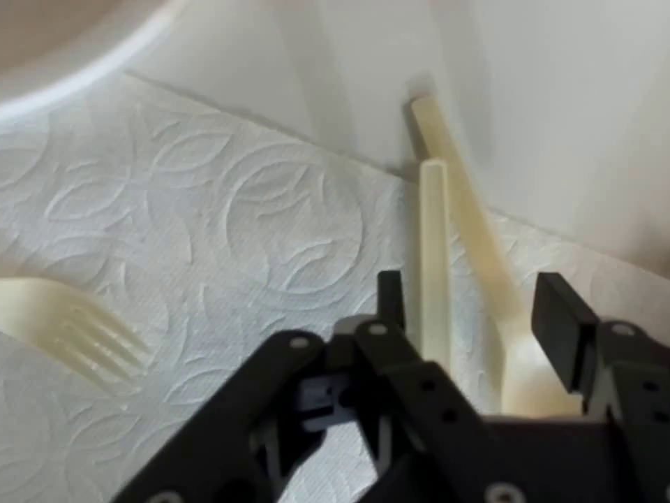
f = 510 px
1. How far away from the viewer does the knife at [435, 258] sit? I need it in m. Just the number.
0.183
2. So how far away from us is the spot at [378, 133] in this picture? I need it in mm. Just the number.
177
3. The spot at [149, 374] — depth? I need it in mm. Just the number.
187
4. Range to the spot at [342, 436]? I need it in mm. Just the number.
196
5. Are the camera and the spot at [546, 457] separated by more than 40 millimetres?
Yes
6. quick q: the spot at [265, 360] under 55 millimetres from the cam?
No
